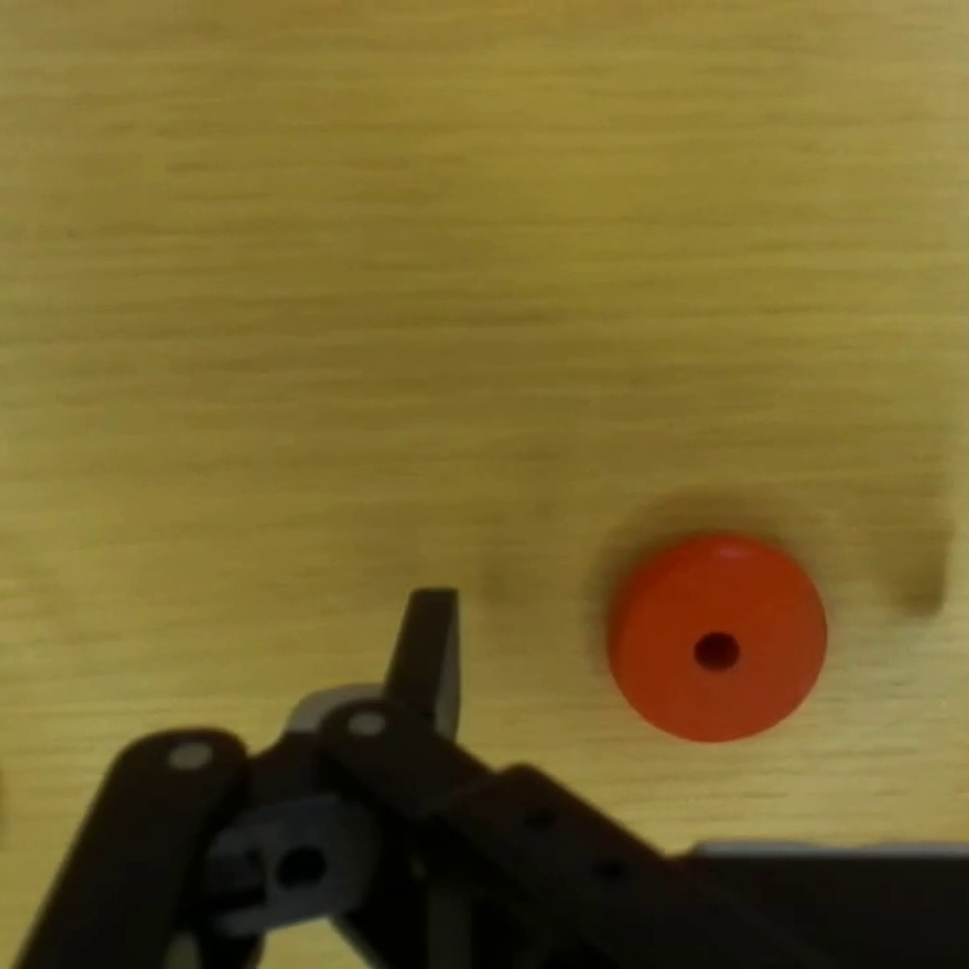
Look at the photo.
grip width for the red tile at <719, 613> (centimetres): 4
